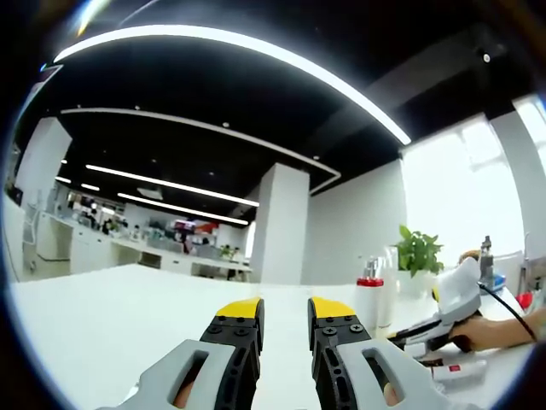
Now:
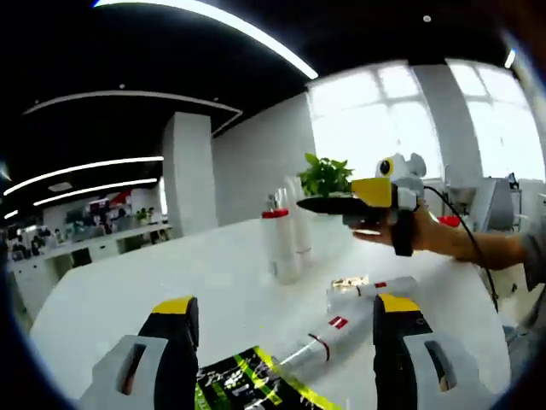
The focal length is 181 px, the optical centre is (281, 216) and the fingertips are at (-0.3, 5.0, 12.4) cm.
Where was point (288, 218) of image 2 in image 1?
[381, 289]
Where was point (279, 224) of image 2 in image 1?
[374, 294]
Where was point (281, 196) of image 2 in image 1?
[380, 264]
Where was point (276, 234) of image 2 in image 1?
[366, 304]
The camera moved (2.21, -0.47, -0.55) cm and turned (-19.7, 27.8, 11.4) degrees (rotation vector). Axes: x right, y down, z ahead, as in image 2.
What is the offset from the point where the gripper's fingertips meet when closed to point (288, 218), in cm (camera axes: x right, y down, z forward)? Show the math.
In image 1: (381, 289)
Lens distortion: too large to triangulate
Depth by eye ≈ 30.4 cm
Right of the camera = (x − centre x) × depth / focal length = (288 − 281) × 30.4 / 181 = 1.2 cm
Down from the camera = (y − centre y) × depth / focal length = (218 − 216) × 30.4 / 181 = 0.3 cm
Offset = (right, down, depth) − fingertips = (1.2, 0.3, 30.4) − (-0.3, 5.0, 12.4) = (1.5, -4.7, 18.0) cm
Would the fingertips close on that exact spot? no
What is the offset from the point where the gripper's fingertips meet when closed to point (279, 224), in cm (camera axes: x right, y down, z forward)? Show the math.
In image 1: (374, 294)
Lens distortion: too large to triangulate
Depth by eye ≈ 29.2 cm
Right of the camera = (x − centre x) × depth / focal length = (279 − 281) × 29.2 / 181 = -0.3 cm
Down from the camera = (y − centre y) × depth / focal length = (224 − 216) × 29.2 / 181 = 1.3 cm
Offset = (right, down, depth) − fingertips = (-0.3, 1.3, 29.2) − (-0.3, 5.0, 12.4) = (0.0, -3.7, 16.8) cm
Would the fingertips close on that exact spot? no
